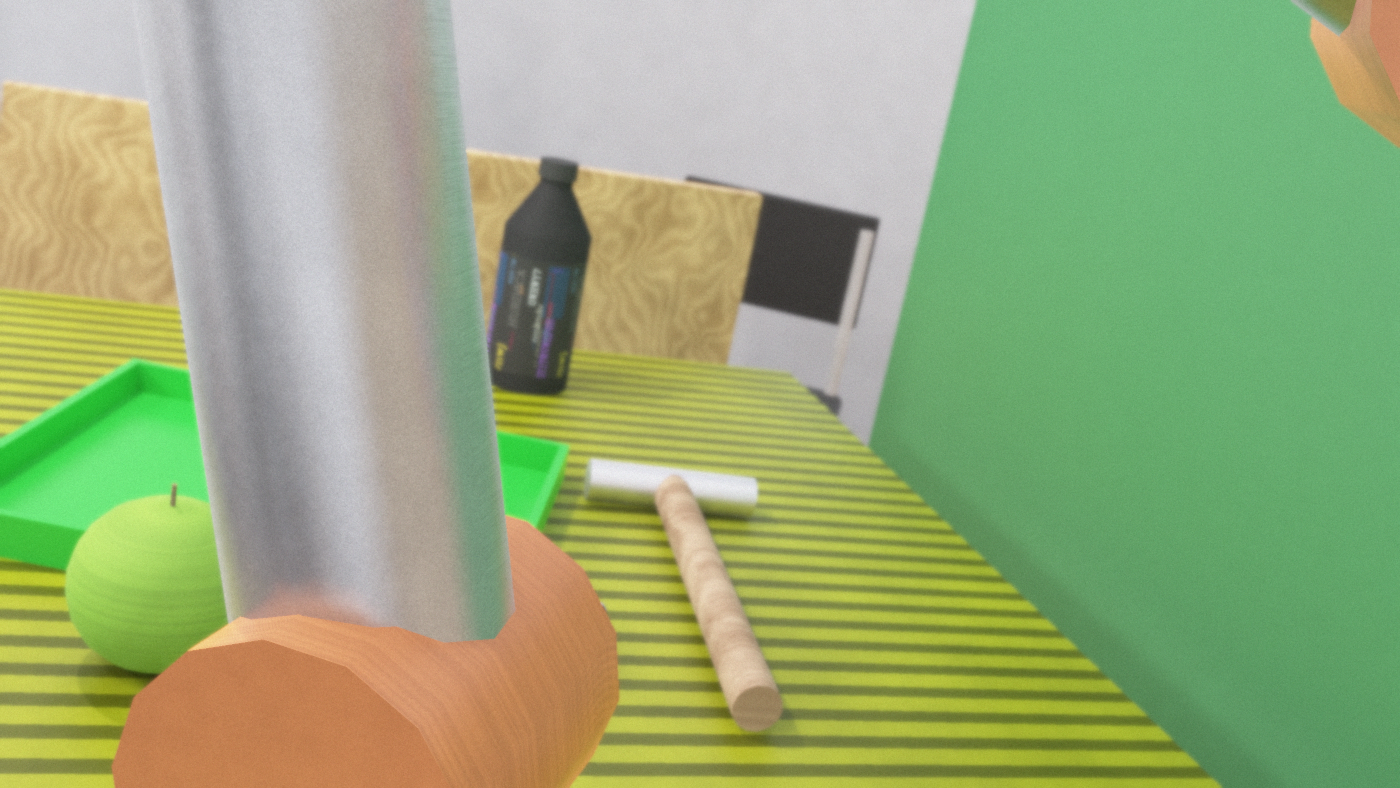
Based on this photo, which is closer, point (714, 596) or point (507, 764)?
point (507, 764)

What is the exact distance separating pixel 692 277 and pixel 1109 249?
1.736 ft

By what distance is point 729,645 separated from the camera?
2.289 feet

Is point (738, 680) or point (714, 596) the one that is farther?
point (714, 596)

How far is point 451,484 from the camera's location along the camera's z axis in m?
0.322

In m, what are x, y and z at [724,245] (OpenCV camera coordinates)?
(0.025, -0.153, 1.444)

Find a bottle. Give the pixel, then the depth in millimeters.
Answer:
(539, 285), 1058 millimeters

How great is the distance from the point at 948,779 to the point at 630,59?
359.4 centimetres

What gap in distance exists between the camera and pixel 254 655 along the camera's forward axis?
0.996 feet

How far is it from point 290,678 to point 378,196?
10.6 centimetres

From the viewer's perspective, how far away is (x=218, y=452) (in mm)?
317

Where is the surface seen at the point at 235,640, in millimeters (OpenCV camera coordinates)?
(-102, 54, 307)

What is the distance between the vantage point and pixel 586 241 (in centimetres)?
106.7

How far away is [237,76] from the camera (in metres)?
0.289

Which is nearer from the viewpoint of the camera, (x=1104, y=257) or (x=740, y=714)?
(x=740, y=714)

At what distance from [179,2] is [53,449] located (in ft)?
1.962

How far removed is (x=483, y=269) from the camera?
4.534 ft

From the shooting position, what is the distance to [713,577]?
0.766m
